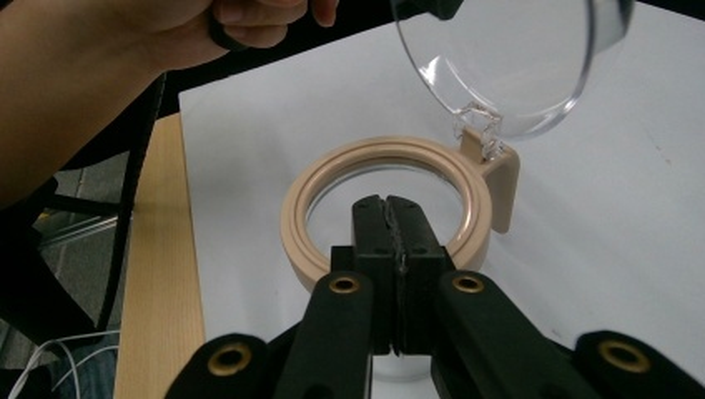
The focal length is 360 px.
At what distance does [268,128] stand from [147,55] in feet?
0.500

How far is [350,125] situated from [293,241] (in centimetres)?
20.6

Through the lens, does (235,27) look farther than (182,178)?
No

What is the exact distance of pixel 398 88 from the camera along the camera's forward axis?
350mm

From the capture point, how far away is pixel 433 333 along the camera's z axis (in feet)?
0.252

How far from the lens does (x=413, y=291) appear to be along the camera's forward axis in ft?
0.254

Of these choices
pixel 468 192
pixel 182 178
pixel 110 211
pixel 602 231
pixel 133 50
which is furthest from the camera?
pixel 110 211

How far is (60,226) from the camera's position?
1.298 metres

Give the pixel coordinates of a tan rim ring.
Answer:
(476, 211)

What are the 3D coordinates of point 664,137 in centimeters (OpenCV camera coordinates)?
(22.3, -4.5, 25.4)

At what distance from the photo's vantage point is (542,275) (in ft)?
0.667

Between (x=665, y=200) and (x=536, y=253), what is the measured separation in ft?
0.298

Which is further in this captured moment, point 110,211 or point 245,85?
point 110,211

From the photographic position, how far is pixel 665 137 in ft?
0.834

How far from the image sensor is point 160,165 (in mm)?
362

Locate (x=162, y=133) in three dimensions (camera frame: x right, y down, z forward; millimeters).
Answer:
(-212, -75, 403)

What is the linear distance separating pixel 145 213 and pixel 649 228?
1.222 ft

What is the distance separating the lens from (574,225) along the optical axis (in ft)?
0.724
